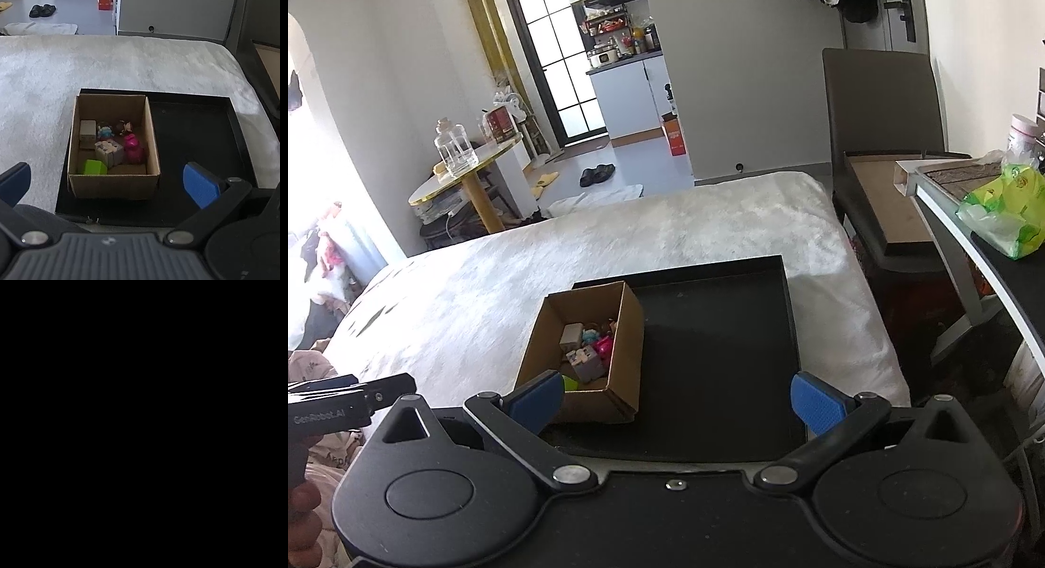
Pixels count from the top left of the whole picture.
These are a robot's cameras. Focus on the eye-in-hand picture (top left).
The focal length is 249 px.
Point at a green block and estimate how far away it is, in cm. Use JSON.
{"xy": [95, 167], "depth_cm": 40.4}
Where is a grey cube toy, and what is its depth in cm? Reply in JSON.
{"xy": [110, 150], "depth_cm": 43.7}
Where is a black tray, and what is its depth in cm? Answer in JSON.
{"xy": [198, 136], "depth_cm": 53.0}
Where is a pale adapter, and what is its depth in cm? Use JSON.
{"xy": [88, 130], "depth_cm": 49.7}
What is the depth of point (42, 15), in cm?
207.4
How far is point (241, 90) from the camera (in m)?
0.659
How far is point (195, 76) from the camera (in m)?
0.715
